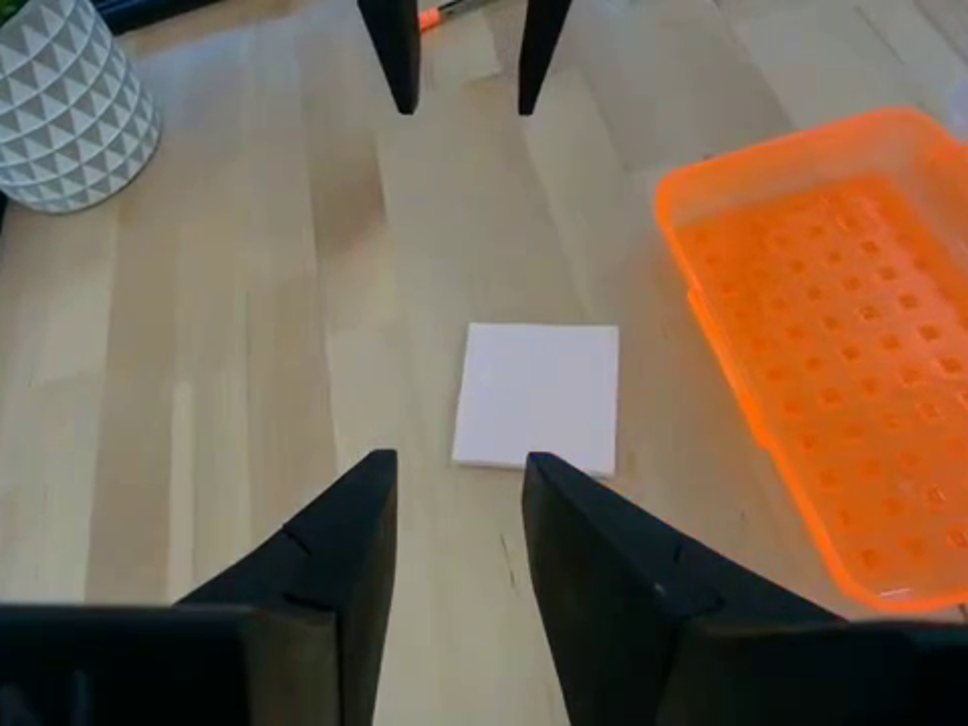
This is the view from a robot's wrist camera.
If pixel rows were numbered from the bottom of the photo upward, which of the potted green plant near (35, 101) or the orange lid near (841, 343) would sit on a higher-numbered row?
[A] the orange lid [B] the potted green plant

B

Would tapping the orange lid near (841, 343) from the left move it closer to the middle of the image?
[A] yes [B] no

B

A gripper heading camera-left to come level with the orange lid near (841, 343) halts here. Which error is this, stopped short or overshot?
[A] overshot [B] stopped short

A

